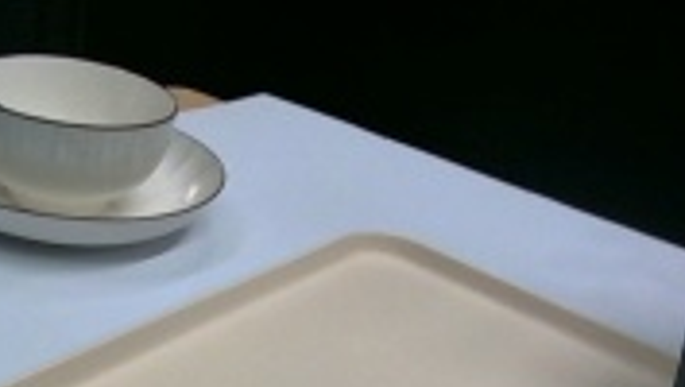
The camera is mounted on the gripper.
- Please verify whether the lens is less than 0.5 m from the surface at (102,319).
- Yes.
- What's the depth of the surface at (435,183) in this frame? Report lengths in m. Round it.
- About 0.65 m.
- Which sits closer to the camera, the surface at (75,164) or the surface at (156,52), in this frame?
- The surface at (75,164).
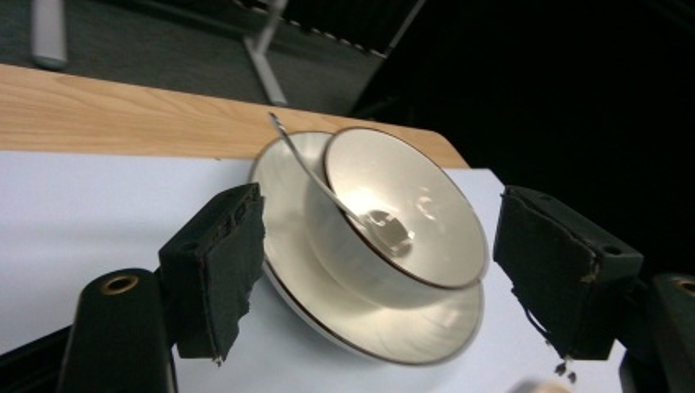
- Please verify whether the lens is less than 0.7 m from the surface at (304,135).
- Yes.
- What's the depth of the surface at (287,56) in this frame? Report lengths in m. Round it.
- About 1.87 m.
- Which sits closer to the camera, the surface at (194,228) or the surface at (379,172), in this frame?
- The surface at (194,228).
